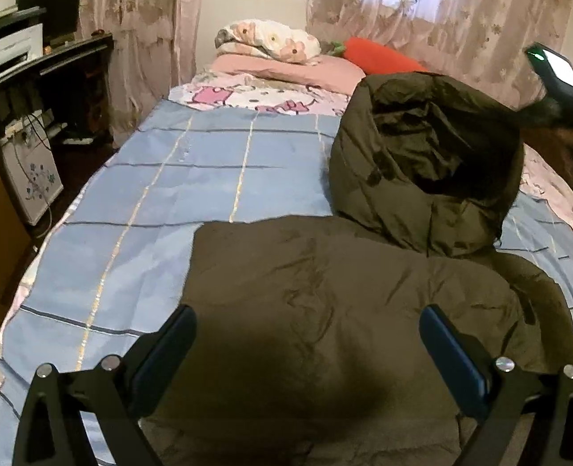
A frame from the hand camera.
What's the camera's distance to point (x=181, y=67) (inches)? Roughly 46.6 inches.
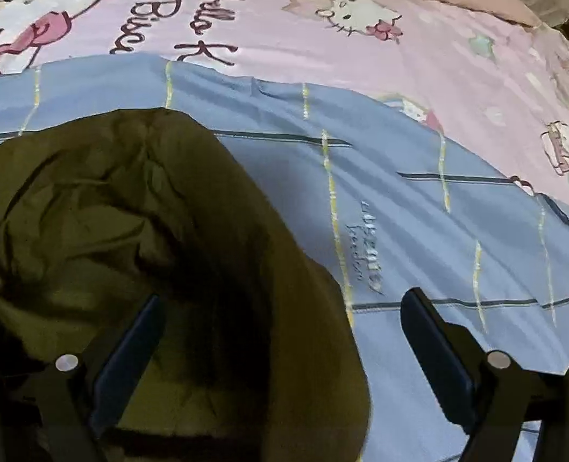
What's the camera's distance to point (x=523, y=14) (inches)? Roughly 22.8 inches.
